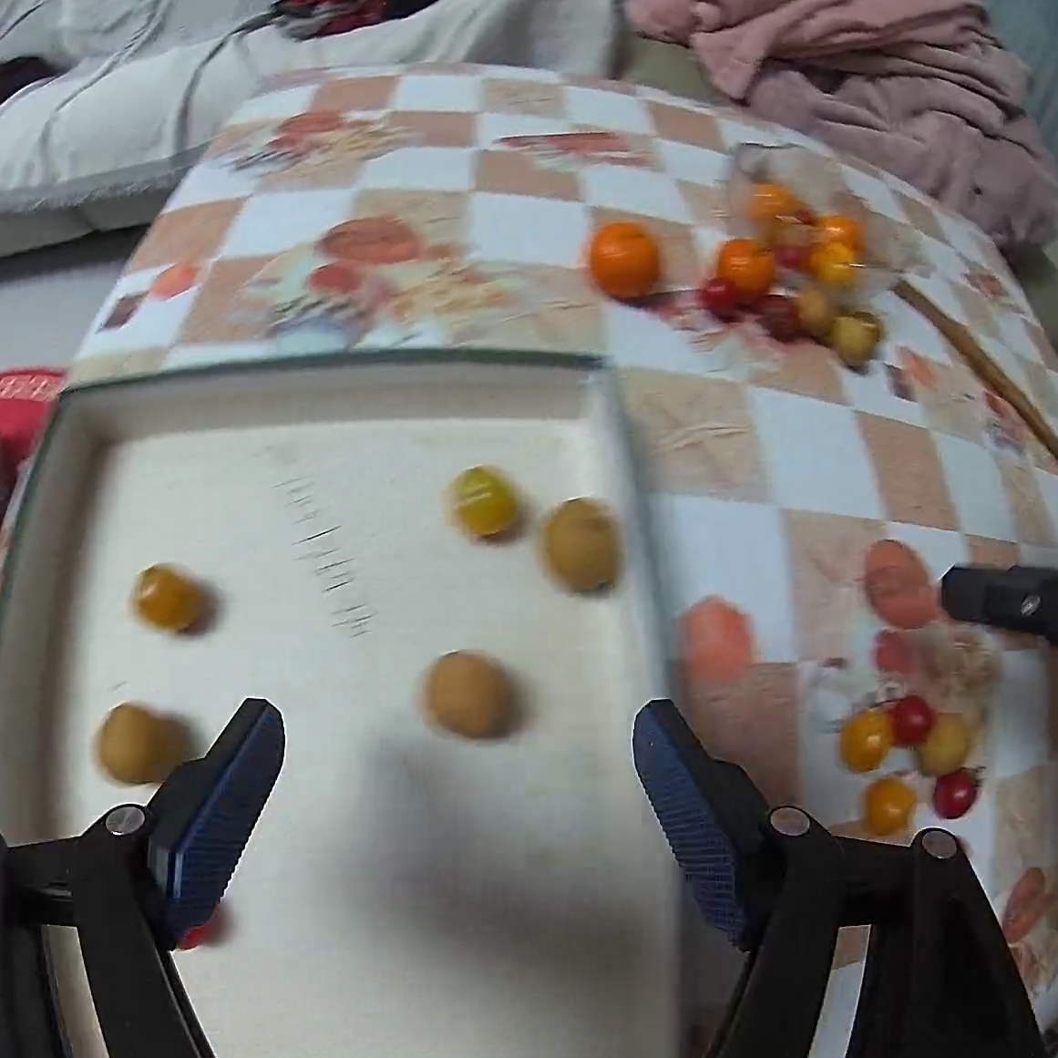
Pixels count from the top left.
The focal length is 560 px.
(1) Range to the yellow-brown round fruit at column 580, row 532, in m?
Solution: 0.166
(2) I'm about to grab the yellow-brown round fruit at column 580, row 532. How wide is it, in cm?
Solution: 2.4
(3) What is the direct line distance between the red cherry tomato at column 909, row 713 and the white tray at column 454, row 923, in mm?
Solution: 180
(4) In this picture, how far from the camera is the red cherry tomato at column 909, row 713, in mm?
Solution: 156
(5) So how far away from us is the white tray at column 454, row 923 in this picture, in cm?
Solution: 14.1
